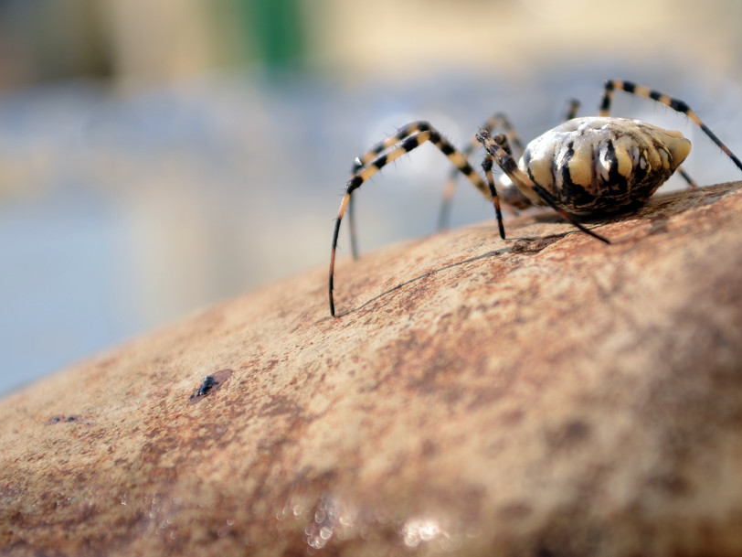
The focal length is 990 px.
Point (642, 359) and the spider differ in depth, and the closer of them is point (642, 359).
From the viewpoint of this photo, point (688, 445) is 70 mm away.
Along the camera's viewing axis, point (591, 400) is 73 mm out.
From where the picture was taken, point (721, 385) is about 72 mm away.
